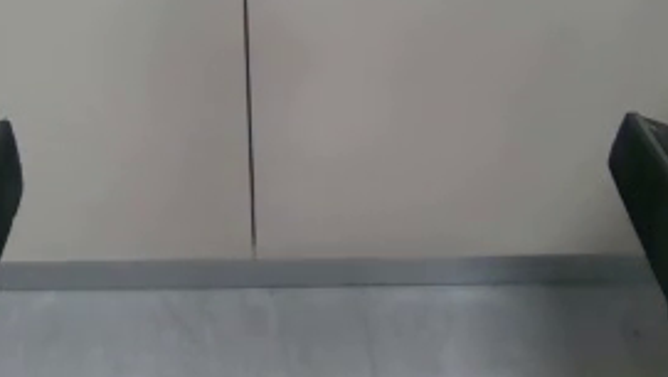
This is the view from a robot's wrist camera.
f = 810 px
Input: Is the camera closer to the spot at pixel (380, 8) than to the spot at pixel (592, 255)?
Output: yes
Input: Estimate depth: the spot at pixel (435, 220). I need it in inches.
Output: 33.2 in
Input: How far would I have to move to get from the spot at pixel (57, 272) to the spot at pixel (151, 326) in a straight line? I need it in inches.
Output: 5.1 in
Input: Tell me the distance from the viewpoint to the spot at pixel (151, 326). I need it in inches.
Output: 36.6 in
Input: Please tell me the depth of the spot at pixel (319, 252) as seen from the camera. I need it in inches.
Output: 34.1 in
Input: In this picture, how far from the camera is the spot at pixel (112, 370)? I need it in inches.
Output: 35.0 in
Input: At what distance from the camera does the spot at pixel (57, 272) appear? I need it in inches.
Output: 36.5 in
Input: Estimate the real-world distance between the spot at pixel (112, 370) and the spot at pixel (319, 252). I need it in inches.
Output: 10.7 in
